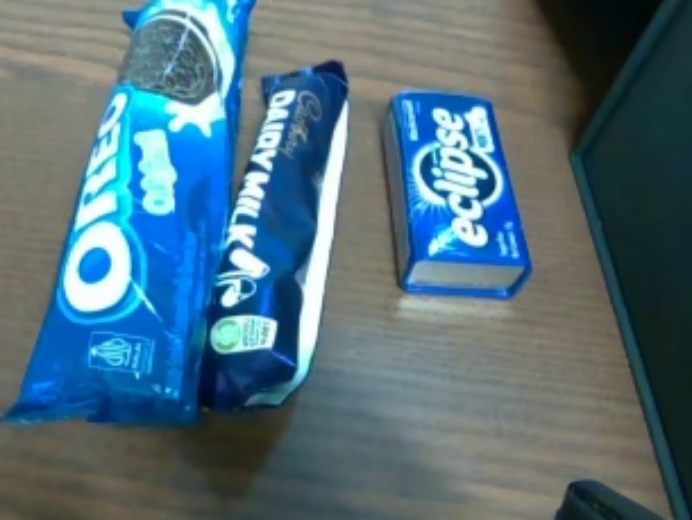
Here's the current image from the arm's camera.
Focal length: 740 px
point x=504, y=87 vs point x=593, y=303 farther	point x=504, y=87
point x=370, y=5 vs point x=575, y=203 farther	point x=370, y=5
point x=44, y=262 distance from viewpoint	235 mm
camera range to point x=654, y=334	250 mm
